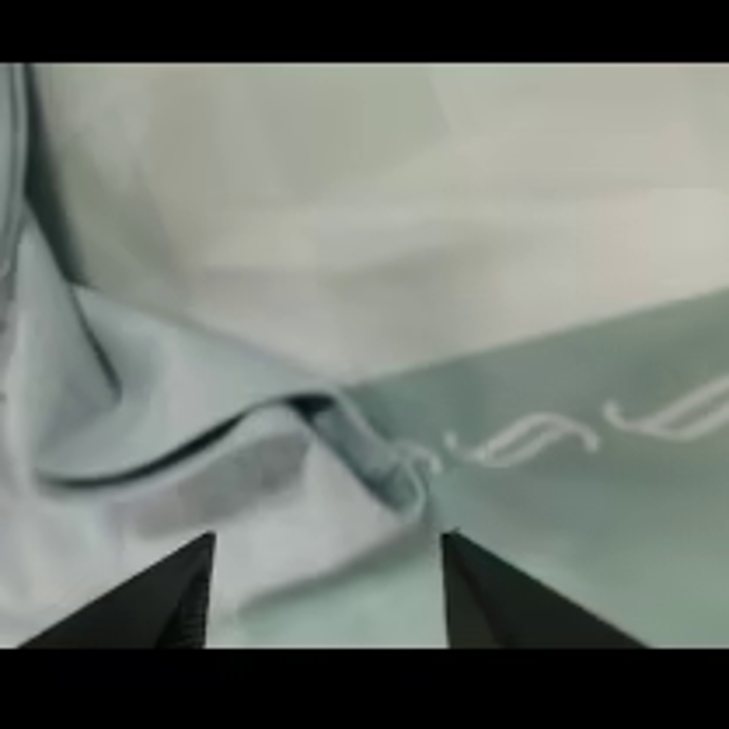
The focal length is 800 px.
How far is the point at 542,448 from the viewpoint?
0.17 metres

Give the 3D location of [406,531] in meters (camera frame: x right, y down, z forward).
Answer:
(0.010, 0.041, 0.195)

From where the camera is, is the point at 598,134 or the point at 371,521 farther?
the point at 371,521

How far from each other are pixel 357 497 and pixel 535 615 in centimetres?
6.3

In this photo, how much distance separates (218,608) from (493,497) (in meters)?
0.11

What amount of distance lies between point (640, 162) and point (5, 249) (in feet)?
0.56

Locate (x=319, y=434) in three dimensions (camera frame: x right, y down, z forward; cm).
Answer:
(-1.1, 1.8, 20.1)

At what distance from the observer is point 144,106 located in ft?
0.63

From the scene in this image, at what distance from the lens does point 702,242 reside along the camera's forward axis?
0.14 metres

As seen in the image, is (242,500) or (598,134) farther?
(242,500)

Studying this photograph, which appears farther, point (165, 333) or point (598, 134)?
point (165, 333)

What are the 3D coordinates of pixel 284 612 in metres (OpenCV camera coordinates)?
(-0.023, 0.072, 0.229)

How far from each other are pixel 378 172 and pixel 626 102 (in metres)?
0.05

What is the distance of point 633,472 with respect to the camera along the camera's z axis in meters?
0.16

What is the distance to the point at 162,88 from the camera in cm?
18.6

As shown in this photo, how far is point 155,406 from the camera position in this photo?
0.712ft

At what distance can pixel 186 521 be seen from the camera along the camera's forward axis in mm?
236

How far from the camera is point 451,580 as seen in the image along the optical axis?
0.608 feet

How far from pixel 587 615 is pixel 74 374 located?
0.16m

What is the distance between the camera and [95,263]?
219 mm
